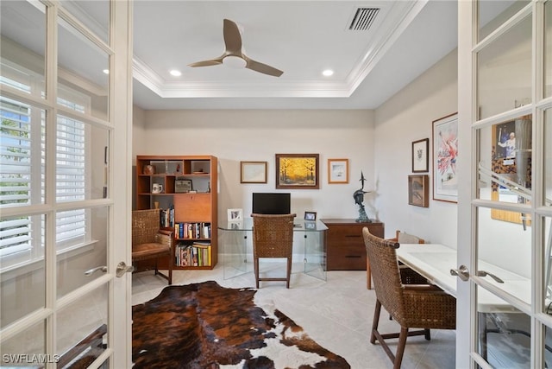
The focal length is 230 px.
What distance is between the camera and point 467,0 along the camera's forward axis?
98 cm

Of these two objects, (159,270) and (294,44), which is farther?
(159,270)

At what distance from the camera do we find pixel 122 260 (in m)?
1.01

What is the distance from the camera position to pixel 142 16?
1.91 metres

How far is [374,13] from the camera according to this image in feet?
6.11

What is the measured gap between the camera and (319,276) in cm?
315

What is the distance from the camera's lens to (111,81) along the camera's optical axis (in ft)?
3.12

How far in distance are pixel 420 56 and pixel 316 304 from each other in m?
2.74

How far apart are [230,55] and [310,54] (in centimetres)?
96

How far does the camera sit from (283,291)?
2.75 metres

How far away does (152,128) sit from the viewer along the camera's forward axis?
3.82 metres

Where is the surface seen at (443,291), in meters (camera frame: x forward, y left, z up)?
(1.53, -1.14, -0.73)

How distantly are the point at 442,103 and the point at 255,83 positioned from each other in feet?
7.35

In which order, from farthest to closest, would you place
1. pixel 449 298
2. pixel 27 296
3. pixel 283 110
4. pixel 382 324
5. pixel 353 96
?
1. pixel 283 110
2. pixel 353 96
3. pixel 382 324
4. pixel 449 298
5. pixel 27 296

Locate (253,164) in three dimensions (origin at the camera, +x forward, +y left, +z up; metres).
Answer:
(3.82, 0.39, 0.34)

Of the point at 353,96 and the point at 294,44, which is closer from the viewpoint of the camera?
the point at 294,44

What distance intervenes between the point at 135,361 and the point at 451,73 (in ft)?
11.6

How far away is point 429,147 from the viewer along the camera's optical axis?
2.44 metres

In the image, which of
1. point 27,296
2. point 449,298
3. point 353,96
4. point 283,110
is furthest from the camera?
point 283,110

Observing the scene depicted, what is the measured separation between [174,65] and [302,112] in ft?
6.59

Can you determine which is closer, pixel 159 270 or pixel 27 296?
pixel 27 296

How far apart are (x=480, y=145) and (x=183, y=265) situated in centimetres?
361

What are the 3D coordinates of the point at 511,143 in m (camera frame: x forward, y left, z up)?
(0.83, -0.86, 0.15)
